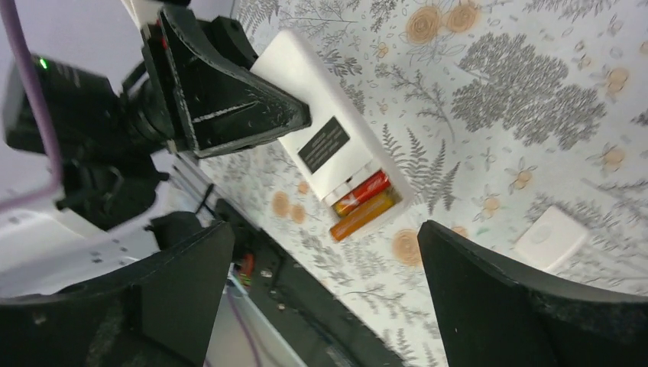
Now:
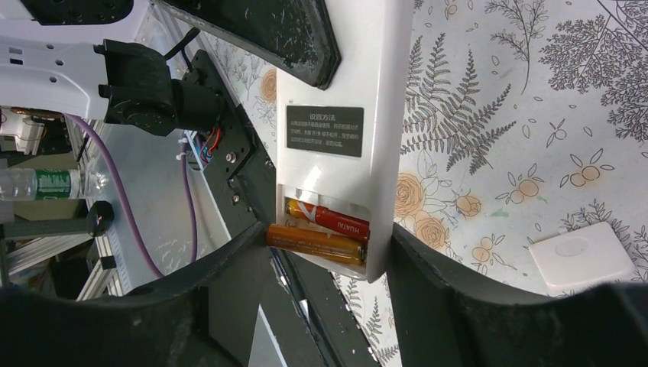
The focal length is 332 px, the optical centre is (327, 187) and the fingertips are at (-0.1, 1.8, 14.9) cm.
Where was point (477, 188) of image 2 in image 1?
[457, 219]
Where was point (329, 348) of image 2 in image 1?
out of view
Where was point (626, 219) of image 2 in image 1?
[564, 197]
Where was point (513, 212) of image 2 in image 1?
[490, 226]
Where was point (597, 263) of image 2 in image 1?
[564, 238]
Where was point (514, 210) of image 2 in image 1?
[490, 224]
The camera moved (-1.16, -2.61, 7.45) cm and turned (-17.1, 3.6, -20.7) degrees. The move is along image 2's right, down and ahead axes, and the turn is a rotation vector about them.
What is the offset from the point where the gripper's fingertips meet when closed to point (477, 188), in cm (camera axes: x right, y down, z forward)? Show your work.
In image 1: (457, 219)
Lens distortion: small
Without the rotation = (457, 219) rotated by (17.1, -3.6, 20.7) degrees = (432, 161)
Disparity in x = 432 - 477 = -45 px
Pixels from centre = 432 - 327 = 105 px
Depth = (focal length * move right - pixels from centre * move ahead) / disparity = (332 * (-1.16) - 105 * 7.45) / (-45) = (-385.12 - 782.25) / (-45) = -1167.37 / (-45) = 25.9 cm
Right of the camera ~ 11.9 cm
Down from the camera ~ 0.1 cm
Offset = (right, down, depth) - fingertips = (11.9, 0.1, 25.9) - (-0.1, 1.8, 14.9) = (12.0, -1.7, 11.0) cm
Between the fingers? no
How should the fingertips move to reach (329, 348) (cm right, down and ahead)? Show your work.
In image 1: out of view, so can't triangulate
Depth ~ 34.6 cm
Right of the camera ~ 0.3 cm
Down from the camera ~ 16.9 cm
Offset = (right, down, depth) - fingertips = (0.3, 16.9, 34.6) - (-0.1, 1.8, 14.9) = (0.4, 15.1, 19.7) cm
Between the fingers? no
